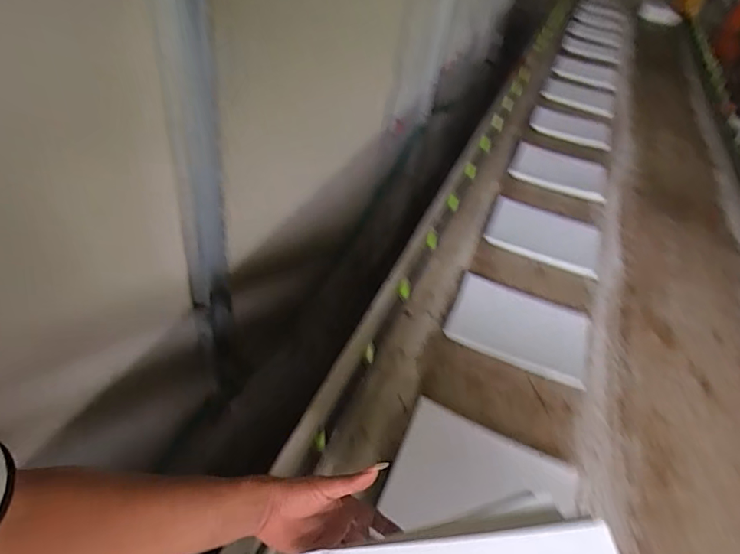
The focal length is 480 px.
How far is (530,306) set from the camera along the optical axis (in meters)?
1.02

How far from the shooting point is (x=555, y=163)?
1.43 meters

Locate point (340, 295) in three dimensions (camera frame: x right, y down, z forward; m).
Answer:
(-0.095, 0.061, 1.562)

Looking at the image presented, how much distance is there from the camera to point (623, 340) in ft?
3.28

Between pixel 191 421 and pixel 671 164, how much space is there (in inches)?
62.75

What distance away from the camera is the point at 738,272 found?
1197mm

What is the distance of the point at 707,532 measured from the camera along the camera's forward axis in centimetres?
73.4

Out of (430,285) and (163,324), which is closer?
(163,324)

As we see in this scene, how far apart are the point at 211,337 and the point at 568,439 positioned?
72.3cm

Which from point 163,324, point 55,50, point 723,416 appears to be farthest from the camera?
point 723,416

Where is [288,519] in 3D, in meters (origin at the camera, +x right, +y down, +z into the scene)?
(-0.087, 0.258, 0.513)

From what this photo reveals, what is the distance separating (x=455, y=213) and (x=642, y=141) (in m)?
0.89

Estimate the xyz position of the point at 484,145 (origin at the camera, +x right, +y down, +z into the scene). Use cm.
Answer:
(34.0, -39.3, 143.6)

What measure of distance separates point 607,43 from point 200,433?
2.36 metres

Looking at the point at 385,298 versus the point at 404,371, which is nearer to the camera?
the point at 404,371

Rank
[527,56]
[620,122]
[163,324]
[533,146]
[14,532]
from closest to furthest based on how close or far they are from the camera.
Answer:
1. [14,532]
2. [163,324]
3. [533,146]
4. [620,122]
5. [527,56]

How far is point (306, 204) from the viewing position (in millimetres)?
1299

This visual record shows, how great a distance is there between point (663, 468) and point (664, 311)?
15.63 inches

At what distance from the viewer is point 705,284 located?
3.766 feet

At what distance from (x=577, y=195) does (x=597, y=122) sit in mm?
520

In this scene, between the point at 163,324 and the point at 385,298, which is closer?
the point at 163,324

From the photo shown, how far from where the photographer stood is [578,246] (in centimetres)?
117.2

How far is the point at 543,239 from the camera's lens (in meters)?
1.18
